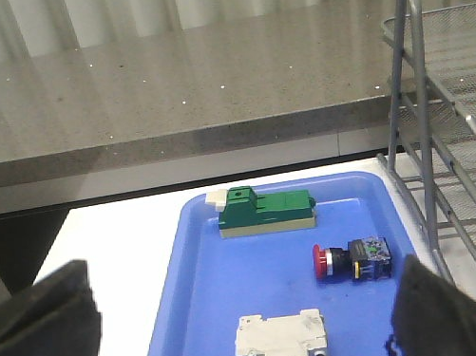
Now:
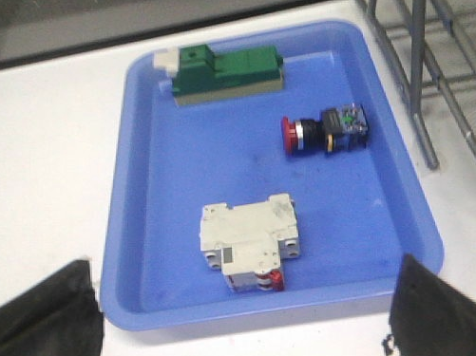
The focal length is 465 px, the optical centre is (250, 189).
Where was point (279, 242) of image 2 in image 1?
[309, 352]
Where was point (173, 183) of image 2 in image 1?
[213, 301]
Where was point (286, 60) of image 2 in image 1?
[318, 204]
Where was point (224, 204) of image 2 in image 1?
[259, 316]
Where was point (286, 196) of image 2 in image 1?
[316, 310]
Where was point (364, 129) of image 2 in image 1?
[387, 258]
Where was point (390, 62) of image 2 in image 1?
[409, 207]
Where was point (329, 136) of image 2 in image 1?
[355, 263]
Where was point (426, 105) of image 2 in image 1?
[444, 245]
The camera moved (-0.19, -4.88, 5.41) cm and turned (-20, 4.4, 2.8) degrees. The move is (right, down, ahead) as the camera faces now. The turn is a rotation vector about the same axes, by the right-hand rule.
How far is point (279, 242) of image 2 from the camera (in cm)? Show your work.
In image 1: (309, 352)
Lens distortion: small
Corrected for the turn = (309, 352) rotated by (20, -4.4, -2.8) degrees = (274, 181)
Shift in y = 181 - 242 = -61 px
Pixels from centre = 181 - 189 = -8 px
Depth = (focal length * move down - pixels from centre * move ahead) / shift = (465 * (-4.88) - (-8) * 5.41) / (-61) = (-2269.2 - (-43.28)) / (-61) = -2225.92 / (-61) = 36.5 cm
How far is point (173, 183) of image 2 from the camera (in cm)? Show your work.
In image 1: (213, 301)
Lens distortion: small
Corrected for the turn = (213, 301) rotated by (20, -4.4, -2.8) degrees = (179, 139)
Shift in y = 139 - 183 = -44 px
Pixels from centre = 139 - 189 = -50 px
Depth = (focal length * move down - pixels from centre * move ahead) / shift = (465 * (-4.88) - (-50) * 5.41) / (-44) = (-2269.2 - (-270.5)) / (-44) = -1998.7 / (-44) = 45.4 cm
